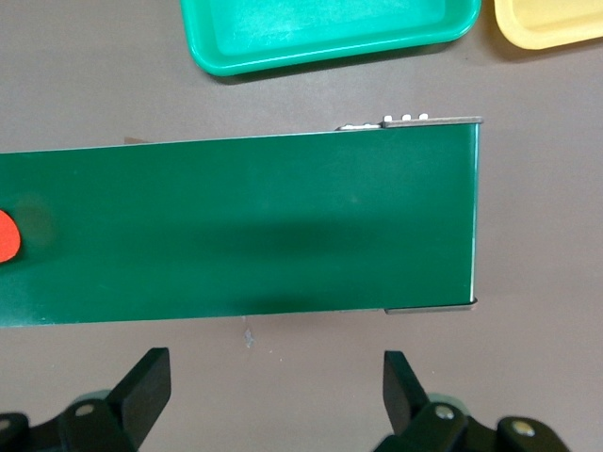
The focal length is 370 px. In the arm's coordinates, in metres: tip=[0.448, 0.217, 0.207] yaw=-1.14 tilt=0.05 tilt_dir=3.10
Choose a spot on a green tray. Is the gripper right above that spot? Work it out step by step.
Green tray: pixel (332, 220)
Where the gripper would land: (293, 272)
Offset right in the picture ≈ 0.033 m
Offset up in the picture ≈ 0.043 m
Picture right, in the arm's axes = (cos(yaw), sin(yaw)) = (cos(-1.14), sin(-1.14)) = (0.418, -0.909)
Picture up, in the arm's axes = (-sin(yaw), cos(yaw)) = (0.909, 0.418)
Move = offset right × picture right + offset up × picture up = 0.033 × (0.418, -0.909) + 0.043 × (0.909, 0.418) = (0.053, -0.012) m
Goal = tip + move = (0.448, 0.217) + (0.053, -0.012) = (0.501, 0.205) m
Distance to move = √(0.053² + (-0.012)²) = 0.054 m
Lined up (within 0.02 m)? 0.054 ≥ 0.02, so no
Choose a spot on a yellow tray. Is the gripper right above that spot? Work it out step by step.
Yellow tray: pixel (534, 24)
Where the gripper would land: (293, 272)
Offset right in the picture ≈ 0.217 m
Offset up in the picture ≈ 0.212 m
Picture right, in the arm's axes = (cos(yaw), sin(yaw)) = (cos(-1.14), sin(-1.14)) = (0.418, -0.909)
Picture up, in the arm's axes = (-sin(yaw), cos(yaw)) = (0.909, 0.418)
Move = offset right × picture right + offset up × picture up = 0.217 × (0.418, -0.909) + 0.212 × (0.909, 0.418) = (0.283, -0.109) m
Goal = tip + move = (0.448, 0.217) + (0.283, -0.109) = (0.731, 0.108) m
Distance to move = √(0.283² + (-0.109)²) = 0.303 m
Lined up (within 0.02 m)? 0.303 ≥ 0.02, so no
